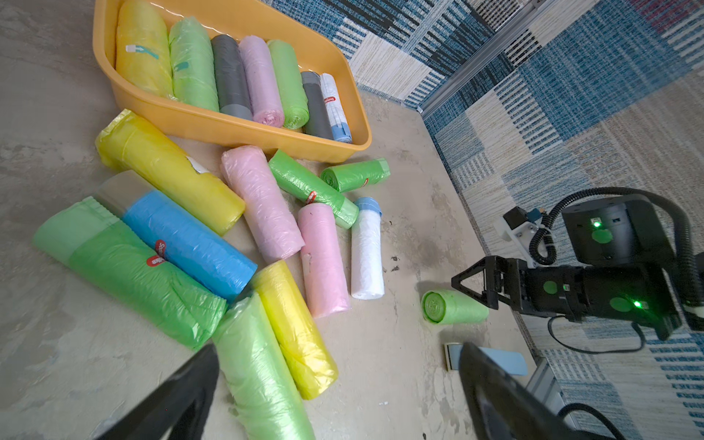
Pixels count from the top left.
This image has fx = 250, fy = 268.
Operator: What planar move lines the claw up with the grey roll located at x=233, y=94, no forward motion in centimeters? Round it.
Robot: 14 left and 7 up
Operator: Measured only along the gripper's pointing direction, how far away from the fingertips is the grey roll located at x=233, y=94 in centimeters? Round it. Digits only.
Robot: 28
Operator: What's the remaining forward stroke to the white roll located at x=367, y=272 in centimeters? Round it. Digits only.
Robot: 21
Operator: how far is the pink roll located at x=248, y=175 in front of gripper along the direction its pointing
In centimeters, please. Round it. Digits only.
Robot: 21
Operator: Advance the TCP 5 cm along its approach direction: would it remain short of the green roll located at x=84, y=235? (yes/no)
Robot: Yes.
